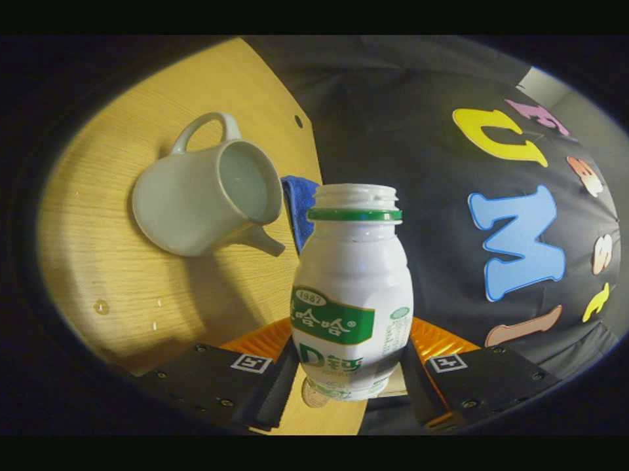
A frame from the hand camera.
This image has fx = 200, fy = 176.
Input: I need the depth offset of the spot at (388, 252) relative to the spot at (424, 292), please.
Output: Roughly -354 millimeters
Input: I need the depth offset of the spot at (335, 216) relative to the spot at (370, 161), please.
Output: Roughly -420 millimeters
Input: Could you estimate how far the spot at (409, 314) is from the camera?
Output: Roughly 83 millimeters
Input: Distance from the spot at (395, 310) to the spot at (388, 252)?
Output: Roughly 30 millimeters
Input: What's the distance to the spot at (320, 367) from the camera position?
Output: Roughly 85 millimeters
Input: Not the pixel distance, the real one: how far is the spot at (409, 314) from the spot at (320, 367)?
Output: Roughly 59 millimeters
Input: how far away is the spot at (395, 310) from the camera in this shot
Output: Roughly 76 millimeters
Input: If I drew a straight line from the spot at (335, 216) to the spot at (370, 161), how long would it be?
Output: Roughly 499 millimeters
